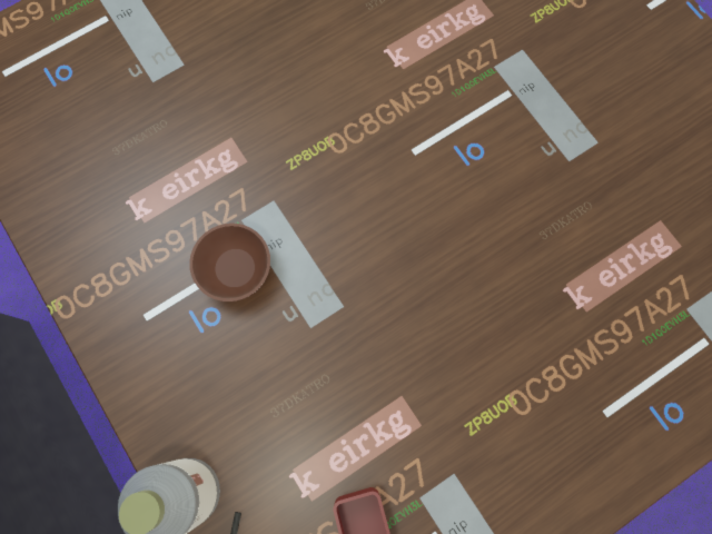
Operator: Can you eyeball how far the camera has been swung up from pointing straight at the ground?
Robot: about 14°
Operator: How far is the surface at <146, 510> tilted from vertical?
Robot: about 90°
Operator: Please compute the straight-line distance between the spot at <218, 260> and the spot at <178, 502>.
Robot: about 0.245 m
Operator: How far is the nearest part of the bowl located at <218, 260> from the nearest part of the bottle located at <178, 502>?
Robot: about 0.150 m
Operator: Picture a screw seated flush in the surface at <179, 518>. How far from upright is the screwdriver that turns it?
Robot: about 55°
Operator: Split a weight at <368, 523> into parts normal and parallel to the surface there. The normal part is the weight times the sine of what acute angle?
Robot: about 90°
